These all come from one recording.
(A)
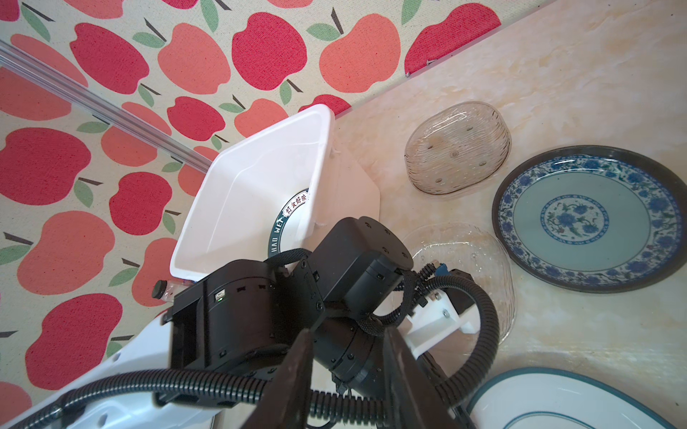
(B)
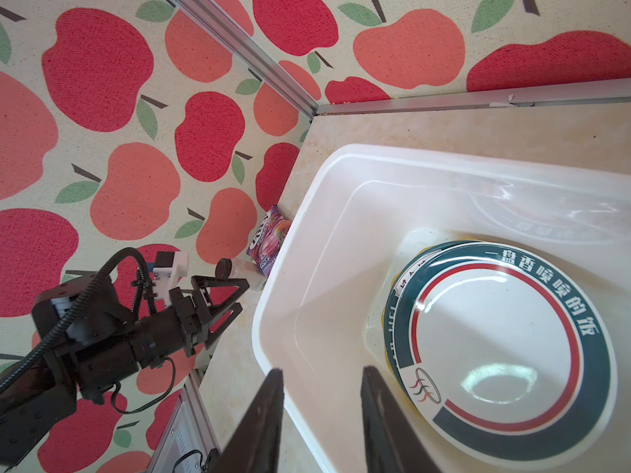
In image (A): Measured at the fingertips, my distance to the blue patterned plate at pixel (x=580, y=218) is 30.0 cm.
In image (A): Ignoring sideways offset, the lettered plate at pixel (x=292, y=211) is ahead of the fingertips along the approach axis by 39.7 cm.
